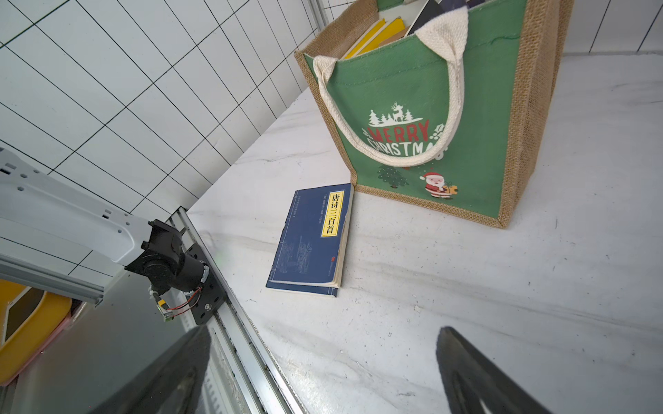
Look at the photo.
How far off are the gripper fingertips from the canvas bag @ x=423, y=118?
Approx. 23.3 cm

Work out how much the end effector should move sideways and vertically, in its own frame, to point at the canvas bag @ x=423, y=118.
Right by 10.7 cm, up by 5.6 cm

